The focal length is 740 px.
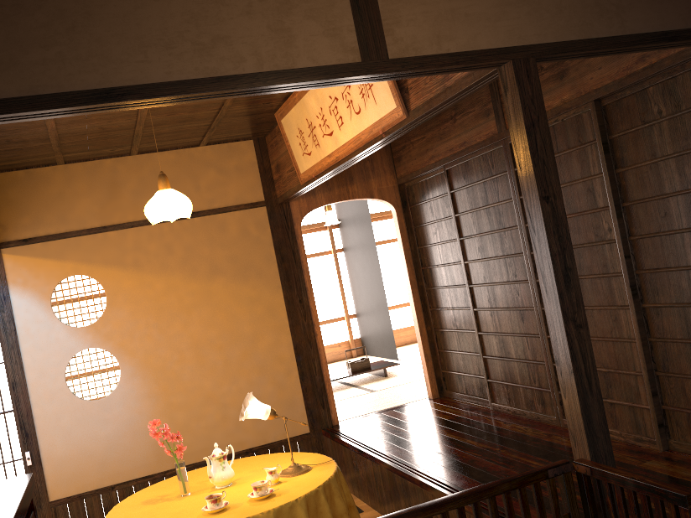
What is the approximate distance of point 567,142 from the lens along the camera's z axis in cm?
448

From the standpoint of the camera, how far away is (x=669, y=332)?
4.02 m

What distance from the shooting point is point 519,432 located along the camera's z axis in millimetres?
5114

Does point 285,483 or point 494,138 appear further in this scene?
point 494,138

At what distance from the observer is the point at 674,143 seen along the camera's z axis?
3751 millimetres

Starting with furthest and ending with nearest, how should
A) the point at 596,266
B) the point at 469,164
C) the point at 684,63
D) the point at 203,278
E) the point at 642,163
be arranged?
the point at 203,278 > the point at 469,164 > the point at 596,266 > the point at 642,163 > the point at 684,63

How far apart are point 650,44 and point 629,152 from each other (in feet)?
3.67

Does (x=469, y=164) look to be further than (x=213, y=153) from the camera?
No

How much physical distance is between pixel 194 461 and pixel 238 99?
3004mm

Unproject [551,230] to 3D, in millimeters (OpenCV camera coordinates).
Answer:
(778, -106, 2813)

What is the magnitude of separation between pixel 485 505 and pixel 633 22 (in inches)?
95.9

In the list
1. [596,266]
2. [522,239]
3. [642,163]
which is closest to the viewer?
[642,163]

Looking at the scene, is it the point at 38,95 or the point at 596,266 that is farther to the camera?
the point at 596,266

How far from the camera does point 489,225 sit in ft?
18.1

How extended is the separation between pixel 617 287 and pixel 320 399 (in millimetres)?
3024

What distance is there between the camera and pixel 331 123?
467 centimetres

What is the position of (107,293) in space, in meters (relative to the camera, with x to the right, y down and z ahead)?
(-1.92, 0.28, 6.00)

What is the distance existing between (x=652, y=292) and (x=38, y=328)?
4.46 meters

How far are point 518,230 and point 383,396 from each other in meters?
2.89

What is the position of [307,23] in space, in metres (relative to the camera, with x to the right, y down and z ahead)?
(-0.13, -0.82, 2.57)

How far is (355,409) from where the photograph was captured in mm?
7075

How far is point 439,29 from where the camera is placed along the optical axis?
2734mm

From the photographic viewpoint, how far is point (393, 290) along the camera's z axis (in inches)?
627
